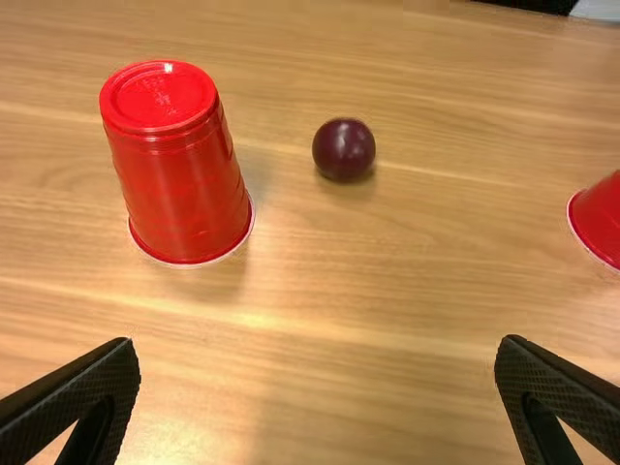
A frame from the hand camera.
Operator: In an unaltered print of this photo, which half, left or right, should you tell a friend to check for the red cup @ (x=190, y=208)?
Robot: left
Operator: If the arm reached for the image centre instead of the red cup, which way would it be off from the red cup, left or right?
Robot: right
